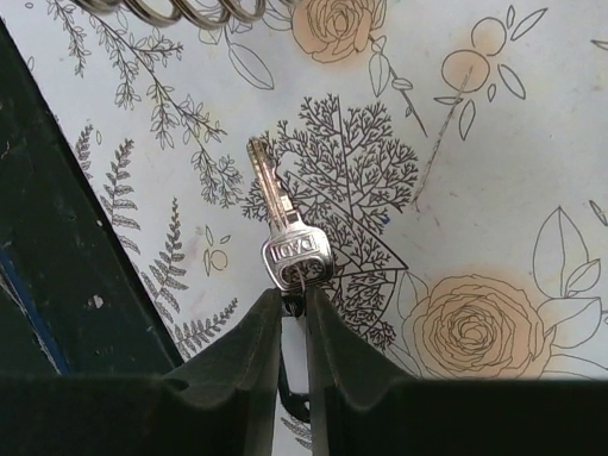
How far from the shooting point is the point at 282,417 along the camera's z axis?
174mm

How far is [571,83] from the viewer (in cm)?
12.2

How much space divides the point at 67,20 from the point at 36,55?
21mm

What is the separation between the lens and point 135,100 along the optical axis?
0.171 meters

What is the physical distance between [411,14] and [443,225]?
0.199 feet

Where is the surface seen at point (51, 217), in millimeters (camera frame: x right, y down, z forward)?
(-109, -5, 200)

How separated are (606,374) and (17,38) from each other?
0.781 feet

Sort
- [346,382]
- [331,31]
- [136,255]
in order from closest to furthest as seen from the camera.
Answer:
[346,382]
[331,31]
[136,255]

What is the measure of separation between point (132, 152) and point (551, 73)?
0.140 m

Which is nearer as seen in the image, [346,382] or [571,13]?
[346,382]

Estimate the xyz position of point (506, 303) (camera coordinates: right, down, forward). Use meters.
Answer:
(0.060, 0.022, 0.137)

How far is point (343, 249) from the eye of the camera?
0.153 m

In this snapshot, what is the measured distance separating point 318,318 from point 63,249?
0.138 metres

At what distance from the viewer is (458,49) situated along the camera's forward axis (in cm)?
13.0

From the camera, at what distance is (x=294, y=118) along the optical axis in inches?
5.92

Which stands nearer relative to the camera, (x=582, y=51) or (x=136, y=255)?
(x=582, y=51)

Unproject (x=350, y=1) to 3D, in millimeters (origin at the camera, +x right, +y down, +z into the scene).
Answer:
(14, -66, 138)

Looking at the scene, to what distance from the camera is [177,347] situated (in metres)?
0.185

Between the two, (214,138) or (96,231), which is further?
(96,231)

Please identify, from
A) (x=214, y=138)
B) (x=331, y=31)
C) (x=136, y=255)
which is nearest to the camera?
(x=331, y=31)

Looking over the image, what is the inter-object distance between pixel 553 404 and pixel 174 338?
0.561 feet

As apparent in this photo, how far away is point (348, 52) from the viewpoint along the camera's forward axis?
0.141m

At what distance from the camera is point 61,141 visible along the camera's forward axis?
0.624 feet
